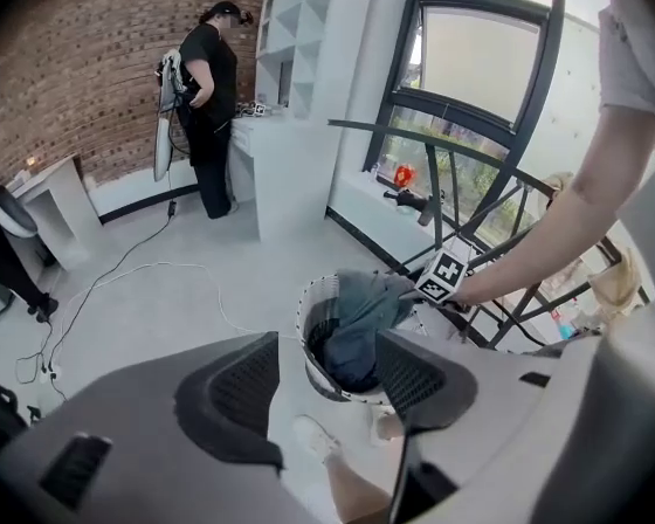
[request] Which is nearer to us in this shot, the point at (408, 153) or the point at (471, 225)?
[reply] point at (471, 225)
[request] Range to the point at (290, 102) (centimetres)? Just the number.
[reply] 86.4
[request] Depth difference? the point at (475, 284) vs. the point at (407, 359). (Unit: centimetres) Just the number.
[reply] 21.3
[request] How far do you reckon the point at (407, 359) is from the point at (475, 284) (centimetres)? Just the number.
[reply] 32.6
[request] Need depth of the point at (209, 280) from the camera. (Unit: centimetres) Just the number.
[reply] 91.1
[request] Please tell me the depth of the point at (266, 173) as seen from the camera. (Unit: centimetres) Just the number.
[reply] 87.5
